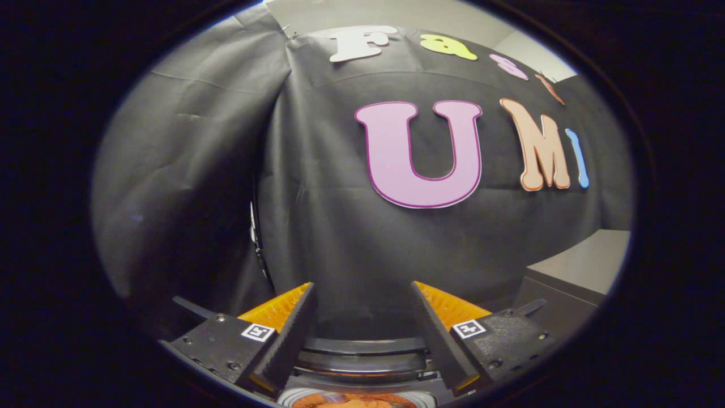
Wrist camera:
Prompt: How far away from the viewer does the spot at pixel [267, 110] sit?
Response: 31.9 centimeters or so.

